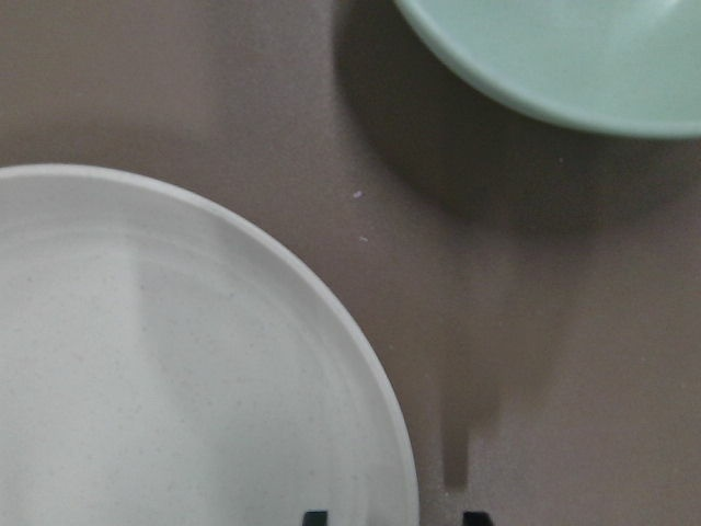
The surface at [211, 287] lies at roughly 15.9 centimeters from the camera.
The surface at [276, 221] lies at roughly 16.1 centimeters from the camera.
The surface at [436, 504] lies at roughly 16.8 centimeters from the camera.
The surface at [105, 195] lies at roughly 14.2 centimeters from the camera.
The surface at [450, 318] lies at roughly 16.2 centimeters from the camera.
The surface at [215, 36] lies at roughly 15.6 centimeters from the camera.
